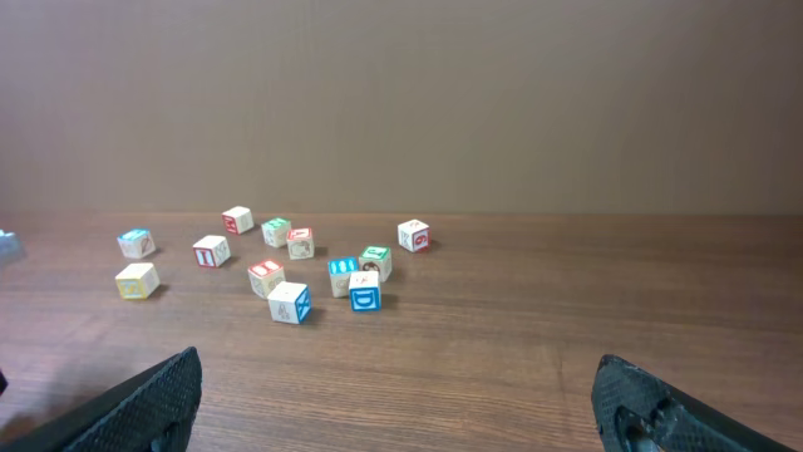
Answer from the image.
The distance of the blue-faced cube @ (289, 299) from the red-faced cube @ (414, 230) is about 7.2 inches.
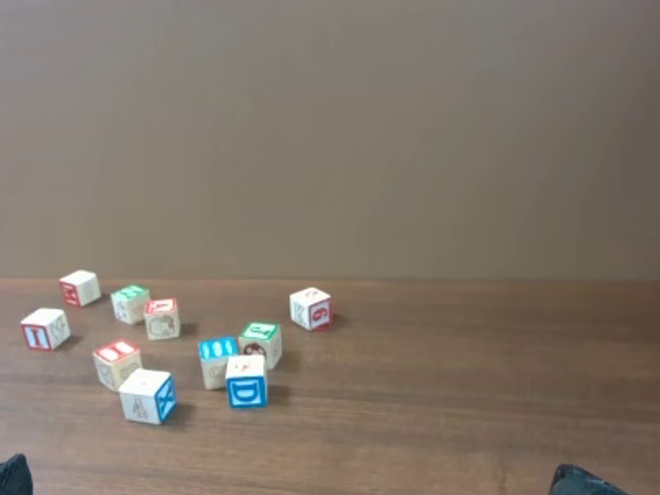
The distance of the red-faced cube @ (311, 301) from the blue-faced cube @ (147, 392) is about 7.2 inches.
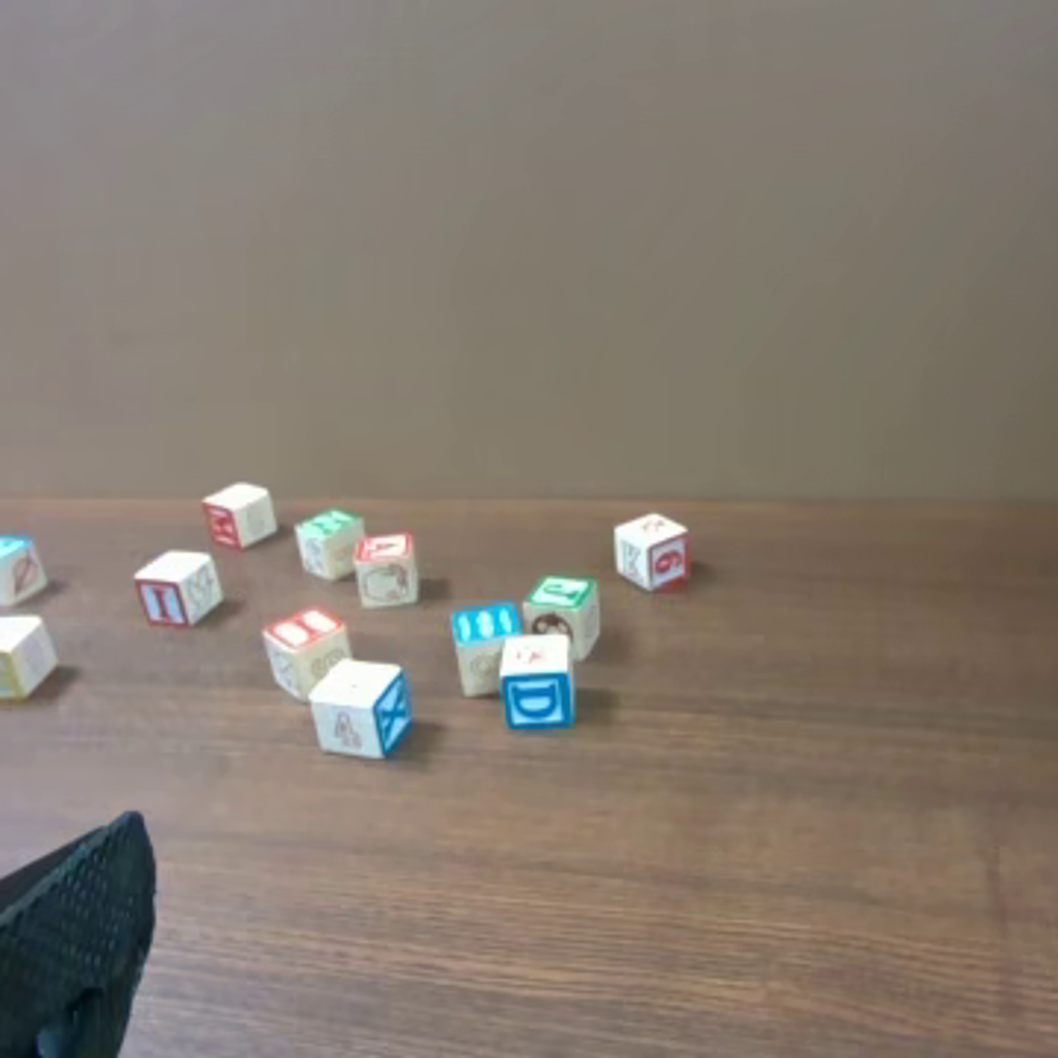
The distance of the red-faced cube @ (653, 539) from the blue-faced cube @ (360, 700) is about 7.2 inches.
